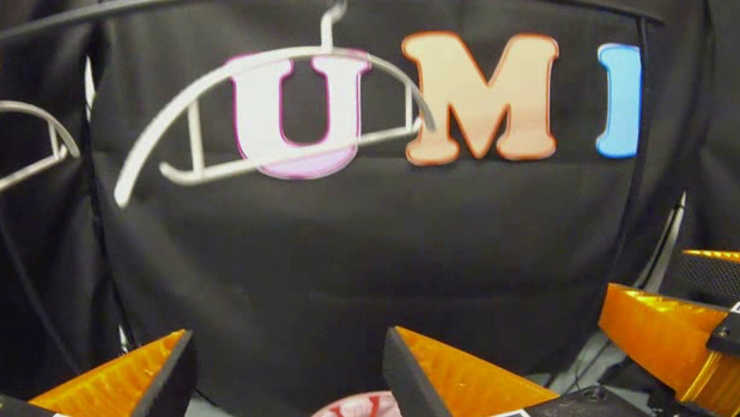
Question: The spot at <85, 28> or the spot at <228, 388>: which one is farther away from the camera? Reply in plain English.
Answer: Comparing how far the spot at <85, 28> and the spot at <228, 388> are from the camera, the farther is the spot at <228, 388>.

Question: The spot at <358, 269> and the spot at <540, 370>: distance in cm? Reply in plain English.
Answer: The real-world distance between the spot at <358, 269> and the spot at <540, 370> is approximately 68.1 cm.

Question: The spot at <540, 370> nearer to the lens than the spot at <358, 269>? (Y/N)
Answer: N

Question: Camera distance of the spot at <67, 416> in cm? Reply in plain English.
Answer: The depth of the spot at <67, 416> is 5.8 cm.

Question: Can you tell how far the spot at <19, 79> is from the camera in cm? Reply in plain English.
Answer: From the viewpoint of this photo, the spot at <19, 79> is 47.9 cm away.

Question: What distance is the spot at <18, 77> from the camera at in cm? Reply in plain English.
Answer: As far as I can tell, the spot at <18, 77> is 47.3 cm from the camera.

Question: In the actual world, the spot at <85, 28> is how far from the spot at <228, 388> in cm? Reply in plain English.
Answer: The spot at <85, 28> and the spot at <228, 388> are 118.3 cm apart.

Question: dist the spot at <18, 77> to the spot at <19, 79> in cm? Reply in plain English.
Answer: The Euclidean distance from the spot at <18, 77> to the spot at <19, 79> measures 0.7 cm.

